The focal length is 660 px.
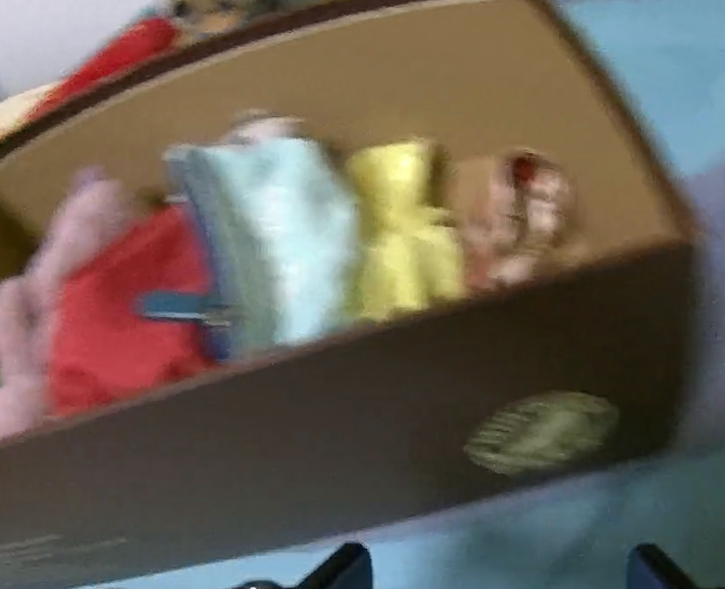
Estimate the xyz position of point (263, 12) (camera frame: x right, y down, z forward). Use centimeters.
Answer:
(-10.0, -25.4, 55.8)

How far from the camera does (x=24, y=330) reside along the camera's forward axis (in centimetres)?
26.8

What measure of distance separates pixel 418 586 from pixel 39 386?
0.575 ft

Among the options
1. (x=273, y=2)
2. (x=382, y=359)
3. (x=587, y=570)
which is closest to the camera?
(x=382, y=359)

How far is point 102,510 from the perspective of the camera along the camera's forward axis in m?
0.202

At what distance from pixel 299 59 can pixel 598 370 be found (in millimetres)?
226

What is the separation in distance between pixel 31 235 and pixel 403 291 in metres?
0.247

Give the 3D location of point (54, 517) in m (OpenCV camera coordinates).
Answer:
(-0.110, 0.070, 0.202)

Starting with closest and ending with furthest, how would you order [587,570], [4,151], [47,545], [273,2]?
1. [587,570]
2. [47,545]
3. [4,151]
4. [273,2]

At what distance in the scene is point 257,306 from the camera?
0.783ft

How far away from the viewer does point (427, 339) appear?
0.158 m

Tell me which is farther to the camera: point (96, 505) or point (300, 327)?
point (300, 327)

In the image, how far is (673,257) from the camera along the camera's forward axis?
0.477 feet

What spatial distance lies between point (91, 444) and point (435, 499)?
0.381ft

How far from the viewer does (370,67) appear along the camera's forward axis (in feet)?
1.060

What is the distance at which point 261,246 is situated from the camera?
257 millimetres

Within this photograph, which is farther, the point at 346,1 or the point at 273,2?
the point at 273,2

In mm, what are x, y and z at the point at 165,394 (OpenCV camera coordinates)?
(-51, 24, 162)

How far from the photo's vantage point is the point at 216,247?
0.802ft

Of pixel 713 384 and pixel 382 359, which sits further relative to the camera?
pixel 713 384

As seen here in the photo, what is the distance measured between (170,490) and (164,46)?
48.2 centimetres

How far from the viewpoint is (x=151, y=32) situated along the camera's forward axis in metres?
0.558

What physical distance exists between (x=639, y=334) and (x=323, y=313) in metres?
0.116
